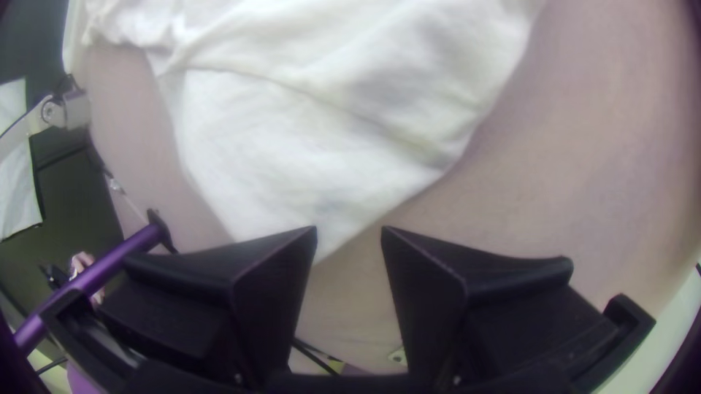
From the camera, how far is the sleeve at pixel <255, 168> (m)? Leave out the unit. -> 0.13
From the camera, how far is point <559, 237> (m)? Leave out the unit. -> 0.09
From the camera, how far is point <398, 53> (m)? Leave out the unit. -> 0.09
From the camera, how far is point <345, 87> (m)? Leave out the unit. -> 0.10
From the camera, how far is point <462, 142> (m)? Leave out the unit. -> 0.10
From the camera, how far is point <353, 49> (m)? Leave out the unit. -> 0.10
